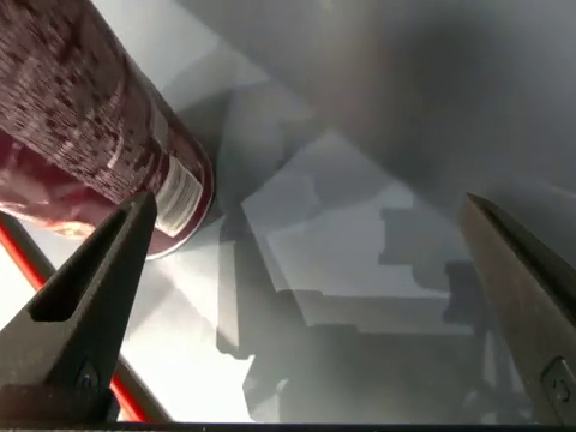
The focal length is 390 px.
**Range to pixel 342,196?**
18.9 centimetres

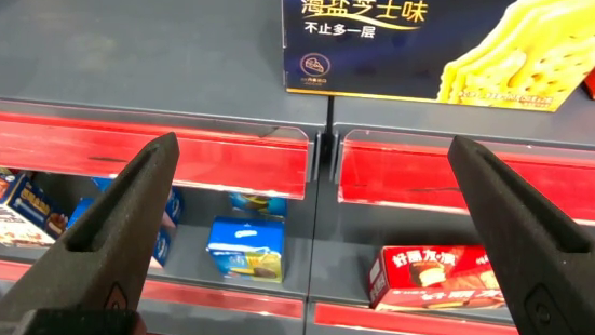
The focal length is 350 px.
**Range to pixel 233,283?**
54.7 centimetres

